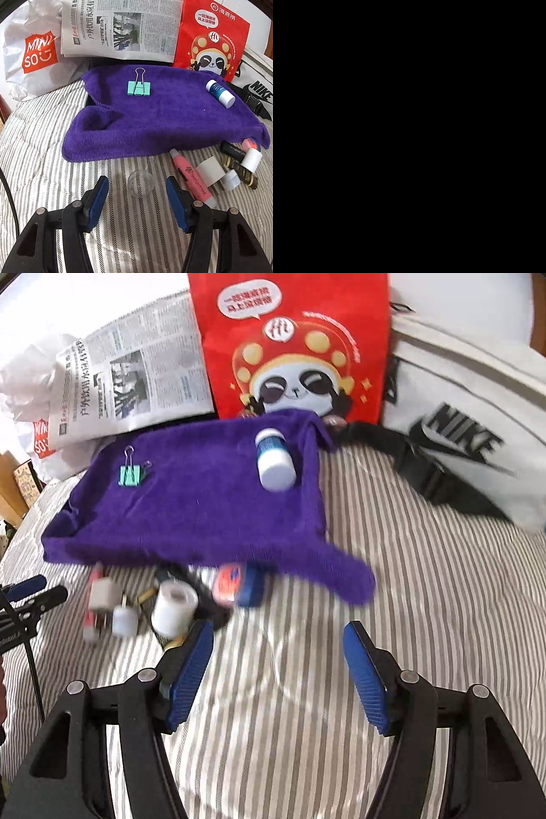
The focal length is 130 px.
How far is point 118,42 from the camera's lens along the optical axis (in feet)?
0.717

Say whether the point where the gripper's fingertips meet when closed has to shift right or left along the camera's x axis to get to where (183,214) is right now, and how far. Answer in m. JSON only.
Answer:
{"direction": "right", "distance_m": 0.029}

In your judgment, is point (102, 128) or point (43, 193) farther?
point (102, 128)

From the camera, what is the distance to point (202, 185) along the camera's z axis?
4.76 inches

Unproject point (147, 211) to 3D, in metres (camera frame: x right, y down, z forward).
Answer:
(0.011, 0.075, 0.114)

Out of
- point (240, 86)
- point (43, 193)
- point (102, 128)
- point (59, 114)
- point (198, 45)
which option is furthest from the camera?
point (240, 86)

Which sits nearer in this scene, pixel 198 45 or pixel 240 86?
pixel 198 45

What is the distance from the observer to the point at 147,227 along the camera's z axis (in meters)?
0.103

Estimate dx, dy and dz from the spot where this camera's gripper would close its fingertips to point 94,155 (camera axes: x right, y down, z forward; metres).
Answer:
(-0.048, -0.023, 0.013)

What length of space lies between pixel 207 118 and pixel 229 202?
148mm

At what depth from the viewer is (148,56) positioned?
0.841ft

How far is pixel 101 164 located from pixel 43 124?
143 mm

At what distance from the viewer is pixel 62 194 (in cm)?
11.8

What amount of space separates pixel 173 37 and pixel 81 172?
335mm

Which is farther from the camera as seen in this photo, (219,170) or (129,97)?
(129,97)

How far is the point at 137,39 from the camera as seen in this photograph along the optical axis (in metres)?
0.229

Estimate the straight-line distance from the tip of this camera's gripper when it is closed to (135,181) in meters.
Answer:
0.009

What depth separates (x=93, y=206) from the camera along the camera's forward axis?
0.071 metres

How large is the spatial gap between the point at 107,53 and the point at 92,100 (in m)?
0.118

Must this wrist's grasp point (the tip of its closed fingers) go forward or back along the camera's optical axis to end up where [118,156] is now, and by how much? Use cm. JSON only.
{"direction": "forward", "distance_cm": 2.1}

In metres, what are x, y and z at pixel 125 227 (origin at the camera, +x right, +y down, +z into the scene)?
(-0.010, 0.088, 0.102)

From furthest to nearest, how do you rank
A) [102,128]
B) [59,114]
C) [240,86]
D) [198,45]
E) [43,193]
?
[240,86], [198,45], [59,114], [102,128], [43,193]

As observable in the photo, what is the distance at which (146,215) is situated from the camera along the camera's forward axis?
0.364 feet

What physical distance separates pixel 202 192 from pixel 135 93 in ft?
0.631

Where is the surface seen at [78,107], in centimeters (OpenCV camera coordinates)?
(-10.5, -5.4, 21.5)

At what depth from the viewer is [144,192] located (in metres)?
0.128

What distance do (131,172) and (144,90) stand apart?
0.155m
